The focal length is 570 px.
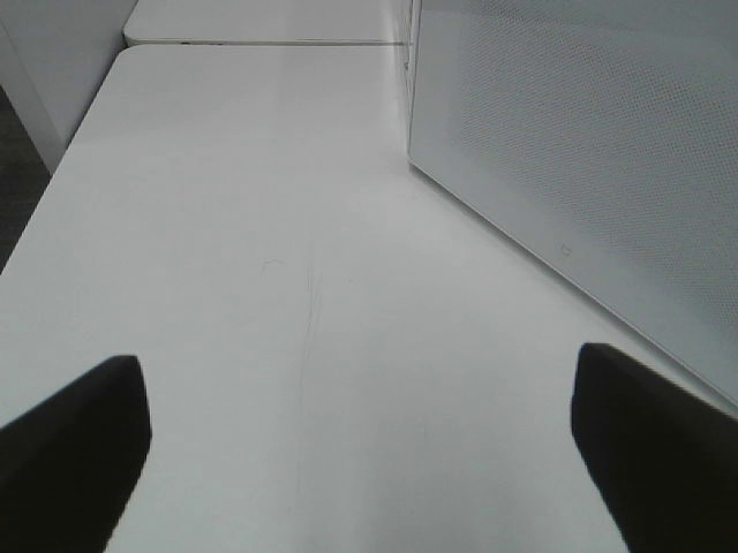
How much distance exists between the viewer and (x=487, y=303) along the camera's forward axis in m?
0.436

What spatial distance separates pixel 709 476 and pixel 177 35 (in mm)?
752

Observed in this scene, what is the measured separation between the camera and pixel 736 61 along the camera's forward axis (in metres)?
0.268

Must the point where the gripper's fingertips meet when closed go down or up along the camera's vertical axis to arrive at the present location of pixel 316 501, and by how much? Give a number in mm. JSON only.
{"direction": "down", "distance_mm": 116}

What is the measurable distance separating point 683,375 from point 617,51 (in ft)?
0.745

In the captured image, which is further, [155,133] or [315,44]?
[315,44]

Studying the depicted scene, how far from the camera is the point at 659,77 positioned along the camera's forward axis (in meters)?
0.303

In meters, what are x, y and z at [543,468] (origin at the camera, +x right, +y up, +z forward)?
(0.108, -0.133, 0.351)

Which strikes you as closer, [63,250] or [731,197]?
[731,197]

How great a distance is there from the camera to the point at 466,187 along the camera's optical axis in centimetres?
48.2

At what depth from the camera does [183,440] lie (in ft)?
1.191

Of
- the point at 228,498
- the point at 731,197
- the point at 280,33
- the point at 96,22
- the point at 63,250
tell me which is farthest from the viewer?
the point at 280,33

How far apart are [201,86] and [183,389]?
0.376 meters

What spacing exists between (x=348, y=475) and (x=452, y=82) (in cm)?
28.7

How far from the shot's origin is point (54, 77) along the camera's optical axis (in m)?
0.550

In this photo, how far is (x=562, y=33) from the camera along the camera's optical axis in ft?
1.108

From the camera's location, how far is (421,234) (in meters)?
0.485

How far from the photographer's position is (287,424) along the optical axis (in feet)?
1.215

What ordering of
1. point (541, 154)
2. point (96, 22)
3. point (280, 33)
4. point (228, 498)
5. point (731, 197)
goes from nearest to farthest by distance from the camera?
point (731, 197) → point (228, 498) → point (541, 154) → point (96, 22) → point (280, 33)

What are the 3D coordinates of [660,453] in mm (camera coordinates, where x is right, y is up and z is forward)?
(47, -32, 92)

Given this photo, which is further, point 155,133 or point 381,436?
point 155,133

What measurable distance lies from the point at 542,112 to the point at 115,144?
0.412 meters

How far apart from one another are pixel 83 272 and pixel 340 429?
24.8 cm

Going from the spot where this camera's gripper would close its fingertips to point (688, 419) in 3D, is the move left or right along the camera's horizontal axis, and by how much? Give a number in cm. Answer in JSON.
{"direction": "right", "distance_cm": 4.9}

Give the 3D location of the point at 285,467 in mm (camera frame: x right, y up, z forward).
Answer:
(-50, -133, 351)

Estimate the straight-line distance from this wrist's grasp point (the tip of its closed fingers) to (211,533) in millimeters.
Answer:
258

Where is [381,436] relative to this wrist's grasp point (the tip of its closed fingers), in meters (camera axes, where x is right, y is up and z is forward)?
(0.009, -0.086, 0.244)
